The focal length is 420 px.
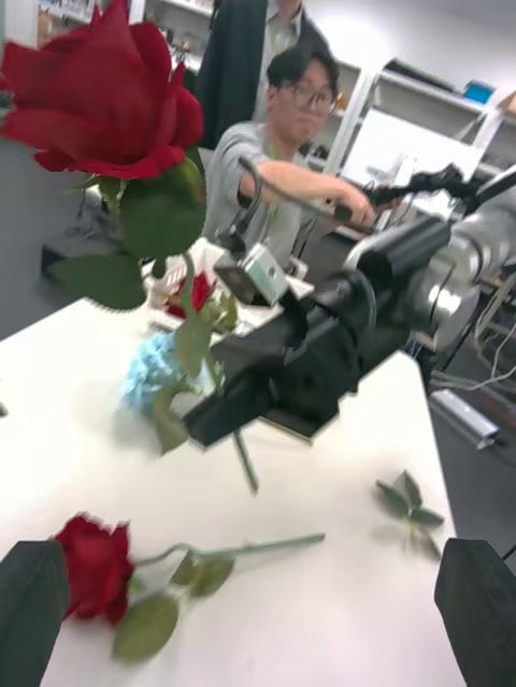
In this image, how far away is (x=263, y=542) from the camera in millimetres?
483

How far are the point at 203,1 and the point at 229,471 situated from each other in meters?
5.998

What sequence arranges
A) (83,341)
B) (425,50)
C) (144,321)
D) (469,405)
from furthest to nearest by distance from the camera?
1. (425,50)
2. (469,405)
3. (144,321)
4. (83,341)

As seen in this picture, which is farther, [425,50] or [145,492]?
[425,50]

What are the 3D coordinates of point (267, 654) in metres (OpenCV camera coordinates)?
(0.011, 0.286, 0.382)

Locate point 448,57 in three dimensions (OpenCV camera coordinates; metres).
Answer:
(2.136, -3.180, 4.611)

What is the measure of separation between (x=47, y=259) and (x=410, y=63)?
4650 millimetres

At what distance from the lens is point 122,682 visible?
1.088 ft

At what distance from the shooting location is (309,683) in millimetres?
374

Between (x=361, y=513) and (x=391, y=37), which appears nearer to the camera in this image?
(x=361, y=513)

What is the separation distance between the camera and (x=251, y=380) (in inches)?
11.52

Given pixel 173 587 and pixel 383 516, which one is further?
pixel 383 516

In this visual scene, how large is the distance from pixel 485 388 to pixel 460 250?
3.049 metres

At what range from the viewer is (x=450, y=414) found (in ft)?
7.841

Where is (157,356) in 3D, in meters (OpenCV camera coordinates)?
(-0.135, 0.018, 0.584)

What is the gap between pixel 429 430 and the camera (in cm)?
81.0

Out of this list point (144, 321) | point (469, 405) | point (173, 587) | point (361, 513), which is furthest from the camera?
point (469, 405)

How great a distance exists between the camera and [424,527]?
0.581 metres

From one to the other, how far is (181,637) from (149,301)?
55.2 centimetres

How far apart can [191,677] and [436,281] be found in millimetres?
393

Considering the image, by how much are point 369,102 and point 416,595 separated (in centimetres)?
533.3

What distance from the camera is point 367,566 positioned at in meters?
0.500

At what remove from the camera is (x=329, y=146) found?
4939 mm
